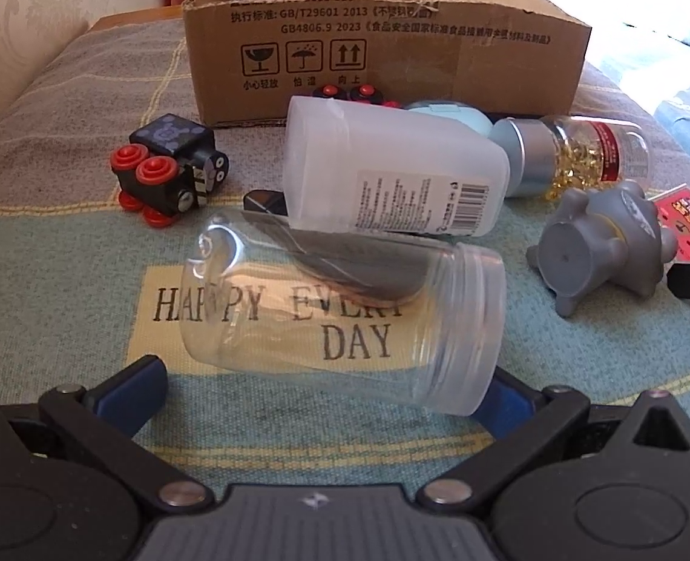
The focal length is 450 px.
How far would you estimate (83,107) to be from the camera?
255 mm

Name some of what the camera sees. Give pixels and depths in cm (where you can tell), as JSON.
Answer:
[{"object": "black toy train", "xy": [169, 173], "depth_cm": 18.1}, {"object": "white bottle", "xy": [393, 167], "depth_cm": 15.4}, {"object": "clear plastic jar", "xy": [345, 320]}, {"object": "open cardboard box", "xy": [381, 46], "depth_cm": 22.5}]

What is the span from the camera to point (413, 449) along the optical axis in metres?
0.14

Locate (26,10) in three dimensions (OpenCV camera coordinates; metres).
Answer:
(-0.290, -0.245, 0.280)

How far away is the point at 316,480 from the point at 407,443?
0.03 meters

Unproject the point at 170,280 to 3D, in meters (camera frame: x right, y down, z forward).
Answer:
(-0.072, 0.001, 0.178)

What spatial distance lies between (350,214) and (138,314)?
0.301 feet

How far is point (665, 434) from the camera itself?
0.243 ft

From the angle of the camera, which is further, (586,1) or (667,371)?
(586,1)

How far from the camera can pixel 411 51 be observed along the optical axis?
23.0cm

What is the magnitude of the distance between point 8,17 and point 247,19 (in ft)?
0.85

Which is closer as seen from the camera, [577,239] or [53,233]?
[577,239]

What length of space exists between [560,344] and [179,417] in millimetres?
147

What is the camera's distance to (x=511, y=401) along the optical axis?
0.11 m

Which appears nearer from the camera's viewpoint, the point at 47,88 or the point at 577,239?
the point at 577,239

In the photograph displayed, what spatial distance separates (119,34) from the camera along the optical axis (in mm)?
355

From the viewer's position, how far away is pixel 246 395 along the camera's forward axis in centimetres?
14.7

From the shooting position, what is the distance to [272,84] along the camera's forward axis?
233 mm
